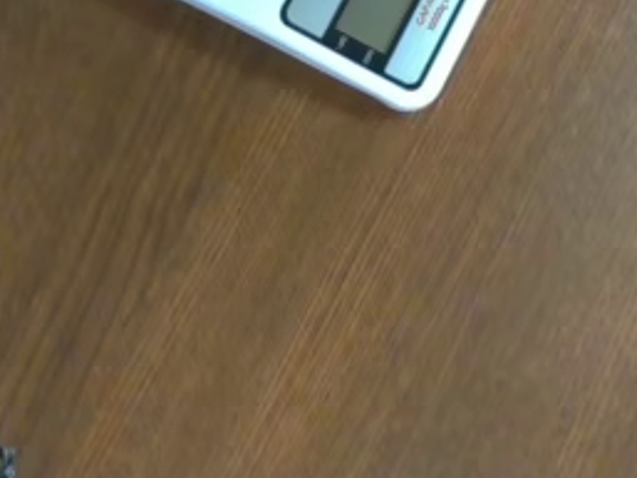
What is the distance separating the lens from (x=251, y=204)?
301 millimetres

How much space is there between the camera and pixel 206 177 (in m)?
0.303

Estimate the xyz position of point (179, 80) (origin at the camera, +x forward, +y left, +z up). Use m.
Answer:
(0.307, 0.051, 0.060)

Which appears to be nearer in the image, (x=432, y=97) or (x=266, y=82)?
(x=432, y=97)

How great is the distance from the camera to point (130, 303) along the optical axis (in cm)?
30.1

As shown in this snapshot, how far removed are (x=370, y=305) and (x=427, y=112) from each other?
7.5cm

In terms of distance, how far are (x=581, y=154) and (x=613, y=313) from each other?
2.36 inches

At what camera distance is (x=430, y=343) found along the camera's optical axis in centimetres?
29.2

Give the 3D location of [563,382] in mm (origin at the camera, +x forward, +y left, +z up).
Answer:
(287, -89, -52)

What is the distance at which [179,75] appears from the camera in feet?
1.008

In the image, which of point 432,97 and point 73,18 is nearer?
point 432,97

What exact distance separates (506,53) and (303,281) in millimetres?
115

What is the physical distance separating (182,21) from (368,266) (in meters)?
0.116

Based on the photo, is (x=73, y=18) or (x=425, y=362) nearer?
(x=425, y=362)

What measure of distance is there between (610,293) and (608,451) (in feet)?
0.188

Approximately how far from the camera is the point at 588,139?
293 mm

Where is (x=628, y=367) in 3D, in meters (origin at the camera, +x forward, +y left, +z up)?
(0.285, -0.113, -0.047)

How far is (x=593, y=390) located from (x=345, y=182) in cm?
11.8

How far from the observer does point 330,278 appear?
0.296 meters

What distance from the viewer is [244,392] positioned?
0.969ft

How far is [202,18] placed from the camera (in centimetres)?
30.8
